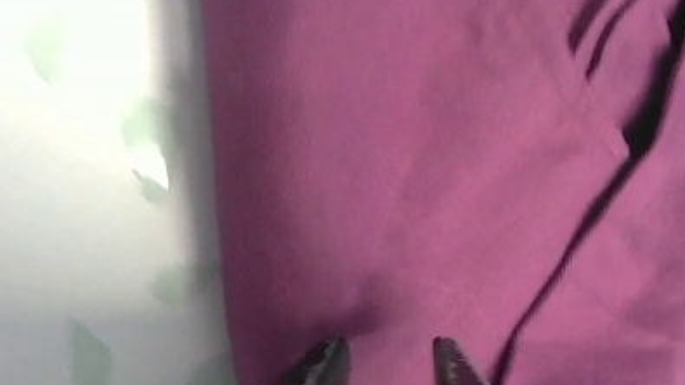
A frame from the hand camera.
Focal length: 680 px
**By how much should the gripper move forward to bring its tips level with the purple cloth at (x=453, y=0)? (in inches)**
1.8 in

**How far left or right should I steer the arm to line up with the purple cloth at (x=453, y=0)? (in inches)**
right 0.5 in

